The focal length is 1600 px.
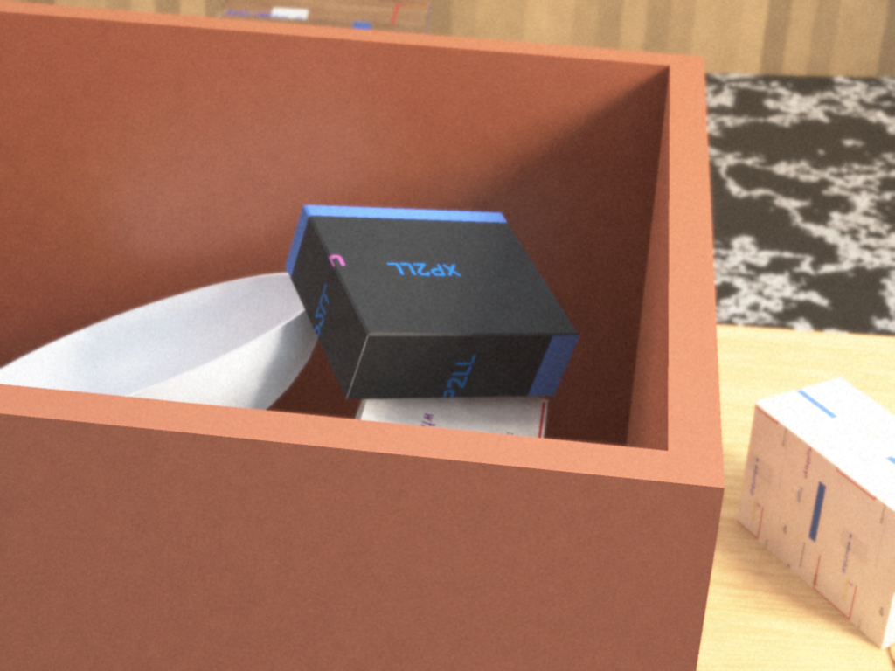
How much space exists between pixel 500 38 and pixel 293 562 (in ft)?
9.237

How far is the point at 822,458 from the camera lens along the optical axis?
0.670 meters

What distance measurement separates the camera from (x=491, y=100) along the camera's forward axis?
0.640 metres

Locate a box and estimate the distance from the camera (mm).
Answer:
(427, 304), 550 mm

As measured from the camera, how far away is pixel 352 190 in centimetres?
66.7

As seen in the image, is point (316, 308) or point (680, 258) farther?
point (316, 308)

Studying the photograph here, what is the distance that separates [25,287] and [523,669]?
380mm

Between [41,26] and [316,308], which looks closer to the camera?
[316,308]

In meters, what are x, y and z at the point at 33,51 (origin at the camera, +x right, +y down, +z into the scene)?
(-0.169, -0.116, 0.654)

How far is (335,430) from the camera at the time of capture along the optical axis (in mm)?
390

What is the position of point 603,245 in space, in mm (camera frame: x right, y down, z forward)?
(65, -37, 665)

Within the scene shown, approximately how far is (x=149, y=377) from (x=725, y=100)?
2537 millimetres

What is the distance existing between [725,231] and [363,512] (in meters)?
2.233

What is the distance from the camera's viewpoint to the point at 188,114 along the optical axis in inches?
25.95

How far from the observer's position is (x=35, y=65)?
65.7cm

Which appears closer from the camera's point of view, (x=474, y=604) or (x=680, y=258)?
(x=474, y=604)

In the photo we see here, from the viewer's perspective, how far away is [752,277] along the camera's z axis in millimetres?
2428

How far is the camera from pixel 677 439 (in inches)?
15.43
